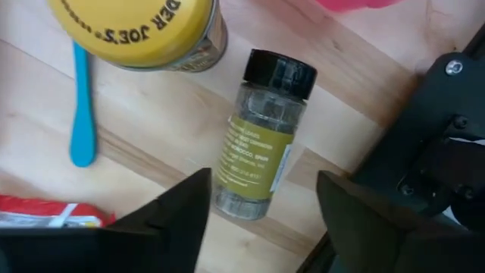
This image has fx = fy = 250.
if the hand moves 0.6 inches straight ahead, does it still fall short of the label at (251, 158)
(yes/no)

yes

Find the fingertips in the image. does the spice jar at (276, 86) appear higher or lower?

higher

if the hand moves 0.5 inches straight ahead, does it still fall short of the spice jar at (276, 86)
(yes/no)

yes

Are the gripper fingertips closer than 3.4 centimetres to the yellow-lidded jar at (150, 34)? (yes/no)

no

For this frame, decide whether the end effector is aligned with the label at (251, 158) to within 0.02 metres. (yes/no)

yes

